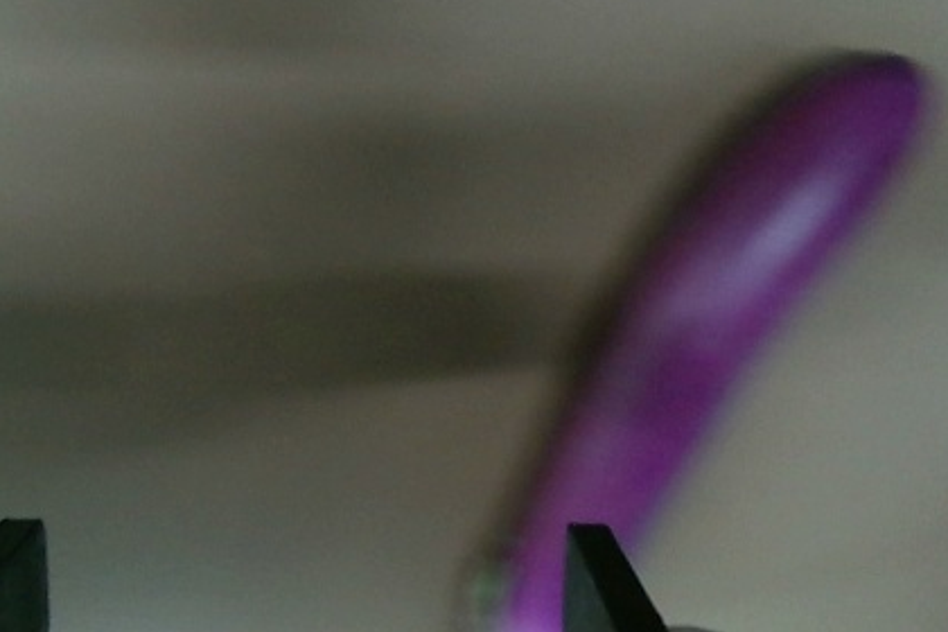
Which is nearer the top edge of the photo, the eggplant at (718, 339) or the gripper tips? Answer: the eggplant at (718, 339)
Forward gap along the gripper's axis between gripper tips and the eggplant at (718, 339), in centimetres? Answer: 7.0
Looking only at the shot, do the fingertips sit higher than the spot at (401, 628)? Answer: yes
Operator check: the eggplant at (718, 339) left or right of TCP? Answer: right
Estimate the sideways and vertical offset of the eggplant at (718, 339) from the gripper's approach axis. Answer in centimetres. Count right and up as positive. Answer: (10.5, 2.2)
